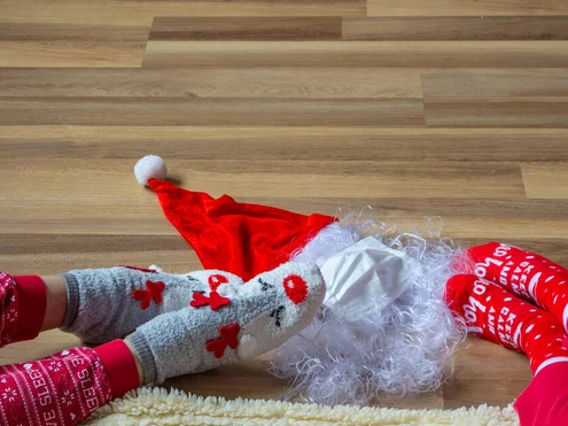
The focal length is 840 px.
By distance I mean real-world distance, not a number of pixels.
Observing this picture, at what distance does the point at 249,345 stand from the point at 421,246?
361mm

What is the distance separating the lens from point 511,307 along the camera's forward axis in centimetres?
123

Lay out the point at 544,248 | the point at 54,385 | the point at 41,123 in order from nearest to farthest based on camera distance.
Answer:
the point at 54,385, the point at 544,248, the point at 41,123

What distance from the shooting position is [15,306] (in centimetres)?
111

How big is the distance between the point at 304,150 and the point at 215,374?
0.52 m

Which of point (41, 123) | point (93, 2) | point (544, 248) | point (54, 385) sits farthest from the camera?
point (93, 2)

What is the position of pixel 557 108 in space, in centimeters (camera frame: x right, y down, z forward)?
(54, -20, 166)

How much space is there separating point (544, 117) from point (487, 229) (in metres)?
0.34

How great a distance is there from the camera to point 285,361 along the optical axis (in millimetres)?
1223

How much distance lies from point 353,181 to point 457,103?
0.31 meters

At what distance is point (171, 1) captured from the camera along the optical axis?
1.99 m

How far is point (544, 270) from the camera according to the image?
4.12 ft

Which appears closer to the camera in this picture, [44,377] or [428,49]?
[44,377]

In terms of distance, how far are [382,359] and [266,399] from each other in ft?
0.57

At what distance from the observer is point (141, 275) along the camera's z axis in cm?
122

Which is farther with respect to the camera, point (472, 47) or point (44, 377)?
point (472, 47)

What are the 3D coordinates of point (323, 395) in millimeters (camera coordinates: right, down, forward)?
(55, 256, 1183)

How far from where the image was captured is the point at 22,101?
1.72m

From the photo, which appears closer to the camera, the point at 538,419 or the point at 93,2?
the point at 538,419

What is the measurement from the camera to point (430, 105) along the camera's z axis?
5.51ft

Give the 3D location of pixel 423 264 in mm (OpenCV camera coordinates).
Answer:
(221, 81, 1330)

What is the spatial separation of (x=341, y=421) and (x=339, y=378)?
83 millimetres

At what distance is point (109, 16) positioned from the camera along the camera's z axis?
1.95 m
